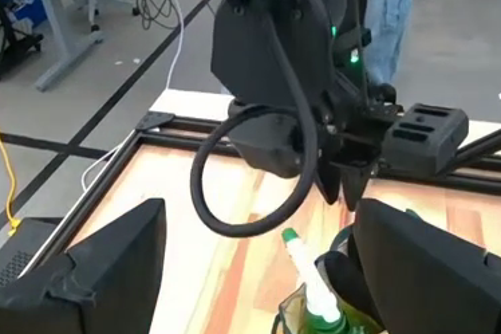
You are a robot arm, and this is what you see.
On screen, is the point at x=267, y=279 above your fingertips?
No.
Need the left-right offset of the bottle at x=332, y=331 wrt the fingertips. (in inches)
Maybe 3.3in to the right.
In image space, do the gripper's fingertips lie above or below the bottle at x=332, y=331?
In the picture, the gripper's fingertips are above the bottle at x=332, y=331.
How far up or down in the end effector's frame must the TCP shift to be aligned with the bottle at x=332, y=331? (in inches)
Move the gripper 8.9in down.
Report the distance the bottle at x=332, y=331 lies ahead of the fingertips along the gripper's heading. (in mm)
Still 203mm.
